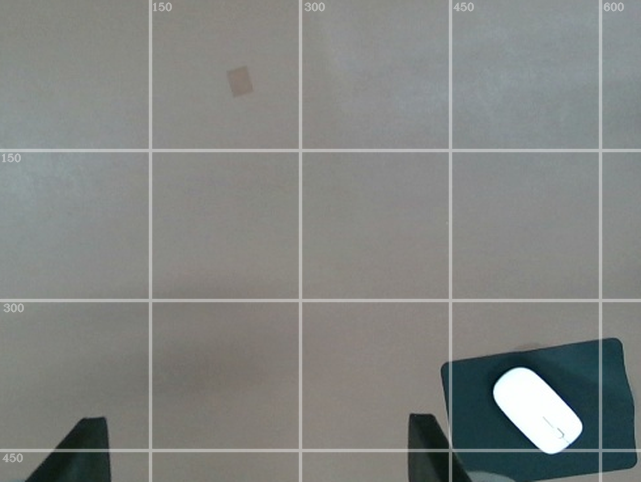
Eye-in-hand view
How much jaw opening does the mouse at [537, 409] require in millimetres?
About 57 millimetres across.
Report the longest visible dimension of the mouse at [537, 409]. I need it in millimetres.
It's about 108 millimetres long.
